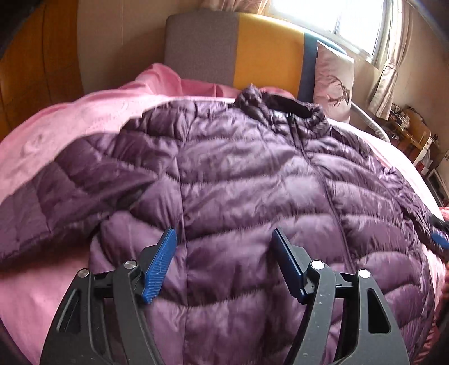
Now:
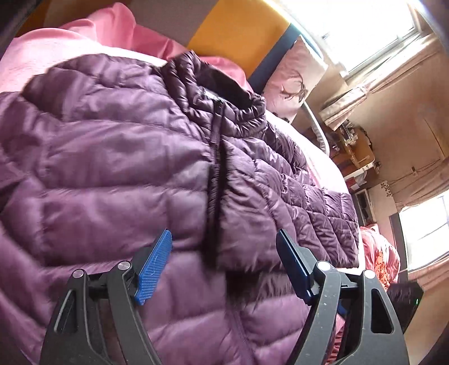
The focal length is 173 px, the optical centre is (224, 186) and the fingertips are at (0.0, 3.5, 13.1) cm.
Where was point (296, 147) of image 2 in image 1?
[359, 138]
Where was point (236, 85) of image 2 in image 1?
[294, 102]
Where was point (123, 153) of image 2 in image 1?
[239, 157]
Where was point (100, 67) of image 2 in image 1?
[192, 107]
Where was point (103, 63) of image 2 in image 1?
[192, 104]
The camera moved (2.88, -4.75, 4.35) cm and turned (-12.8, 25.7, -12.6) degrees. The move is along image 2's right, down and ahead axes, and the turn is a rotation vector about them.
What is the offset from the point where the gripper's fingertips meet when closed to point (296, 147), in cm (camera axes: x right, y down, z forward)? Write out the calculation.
In image 1: (359, 138)
Lens distortion: too large to triangulate
Depth by eye ≈ 30.0 cm
Right of the camera ≈ 13.7 cm
Down from the camera ≈ -7.5 cm
Offset = (right, down, depth) - fingertips = (13.7, -7.5, 30.0) - (0.0, 3.5, 13.1) = (13.7, -11.0, 16.9) cm
Would closing now pinch that exact spot? no
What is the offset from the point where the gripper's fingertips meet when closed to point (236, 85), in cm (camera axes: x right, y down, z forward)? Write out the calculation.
In image 1: (294, 102)
Lens distortion: too large to triangulate
Depth by eye ≈ 25.0 cm
Right of the camera ≈ 2.0 cm
Down from the camera ≈ -16.8 cm
Offset = (right, down, depth) - fingertips = (2.0, -16.8, 25.0) - (0.0, 3.5, 13.1) = (2.0, -20.3, 11.9) cm
Would closing now pinch that exact spot? no
